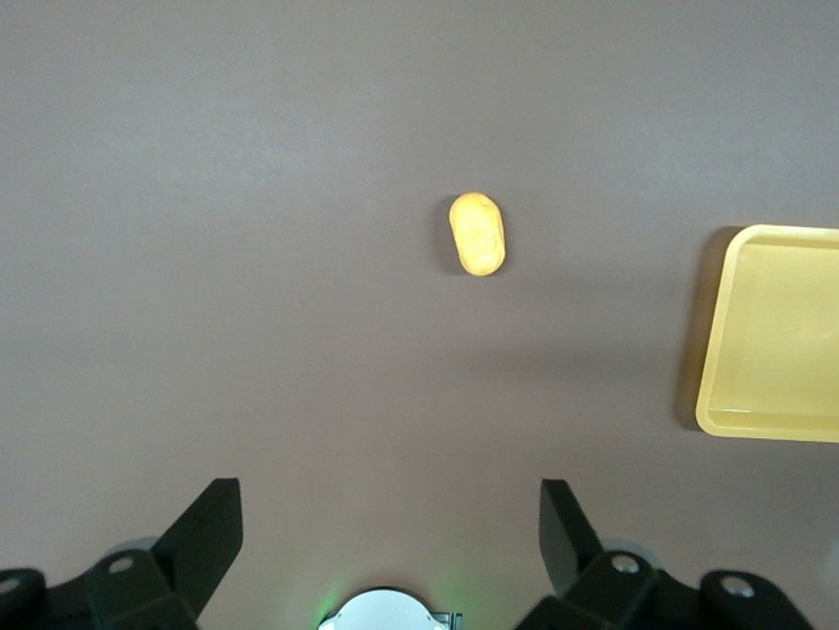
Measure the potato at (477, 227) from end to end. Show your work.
Physical size: about 9.3 cm
Endpoints: (469, 193), (489, 275)
Apparent size = sqrt((489 - 469)^2 + (275 - 193)^2) = 84 px
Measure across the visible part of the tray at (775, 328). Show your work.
Physical size: about 26.5 cm
Endpoints: (766, 439), (778, 226)
Apparent size = sqrt((778 - 766)^2 + (439 - 226)^2) = 213 px
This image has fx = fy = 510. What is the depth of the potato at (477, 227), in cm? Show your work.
Depth = focal length * physical size / apparent size = 510 * 9.3 / 84 = 56.5 cm
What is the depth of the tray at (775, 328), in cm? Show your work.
Depth = focal length * physical size / apparent size = 510 * 26.5 / 213 = 63.5 cm
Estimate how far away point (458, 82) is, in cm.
57.0
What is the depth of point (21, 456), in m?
0.69
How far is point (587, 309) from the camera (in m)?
0.62
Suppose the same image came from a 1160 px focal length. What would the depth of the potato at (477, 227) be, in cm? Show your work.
Depth = focal length * physical size / apparent size = 1160 * 9.3 / 84 = 128.4 cm
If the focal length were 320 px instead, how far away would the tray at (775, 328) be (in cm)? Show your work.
Depth = focal length * physical size / apparent size = 320 * 26.5 / 213 = 39.8 cm
